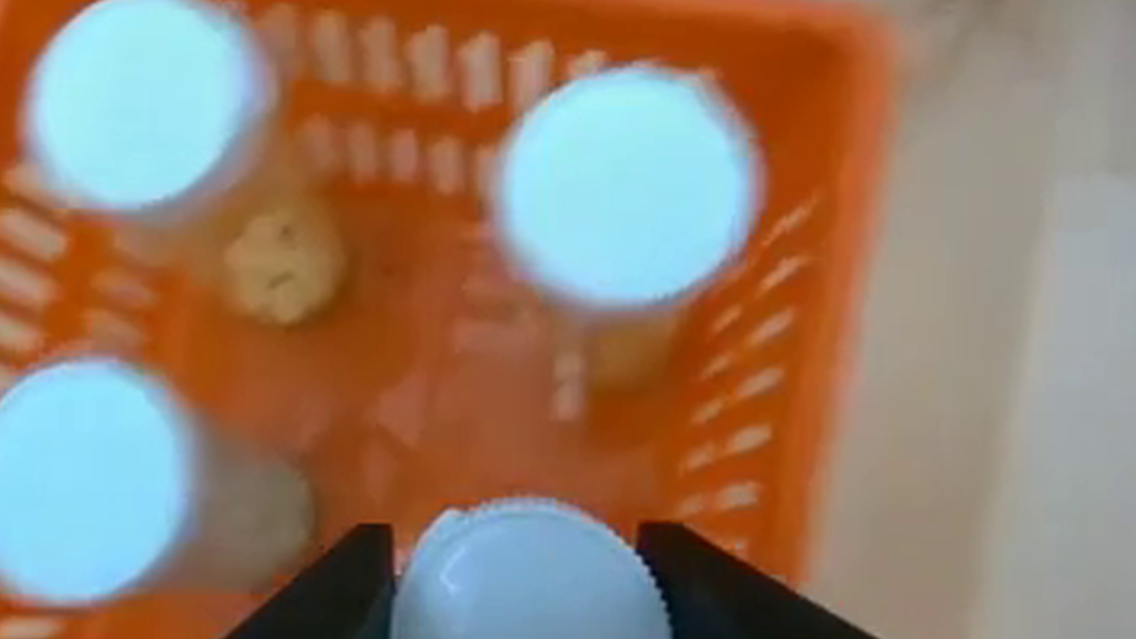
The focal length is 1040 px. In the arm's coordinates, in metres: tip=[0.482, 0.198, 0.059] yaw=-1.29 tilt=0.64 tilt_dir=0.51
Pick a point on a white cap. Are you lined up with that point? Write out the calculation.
White cap: at (531, 618)
Going straight down, the gripper lands at: (530, 574)
Error right in the image ~ 0.001 m
Error up in the image ~ -0.006 m
Image right, in the arm's axes = (cos(yaw), sin(yaw)) = (cos(-1.29), sin(-1.29)) = (0.277, -0.961)
Image up, in the arm's axes = (-sin(yaw), cos(yaw)) = (0.961, 0.277)
Move = error right * image right + error up * image up = 0.001 * (0.277, -0.961) + (-0.006) * (0.961, 0.277) = (-0.005, -0.003) m
Goal = tip + move = (0.482, 0.198) + (-0.005, -0.003) = (0.477, 0.195) m
Length of the move = sqrt((-0.005)**2 + (-0.003)**2) = 0.006 m
Lined up (within 0.02 m)? 0.006 < 0.02, so yes
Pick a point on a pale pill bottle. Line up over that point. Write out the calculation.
Pale pill bottle: at (158, 142)
Going straight down, the gripper lands at: (530, 574)
Error right in the image ~ -0.038 m
Error up in the image ~ 0.045 m
Image right, in the arm's axes = (cos(yaw), sin(yaw)) = (cos(-1.29), sin(-1.29)) = (0.277, -0.961)
Image up, in the arm's axes = (-sin(yaw), cos(yaw)) = (0.961, 0.277)
Move = error right * image right + error up * image up = -0.038 * (0.277, -0.961) + 0.045 * (0.961, 0.277) = (0.033, 0.049) m
Goal = tip + move = (0.482, 0.198) + (0.033, 0.049) = (0.515, 0.247) m
Length of the move = sqrt(0.033**2 + 0.049**2) = 0.059 m
Lined up already (within 0.02 m)? 0.059 >= 0.02, so no
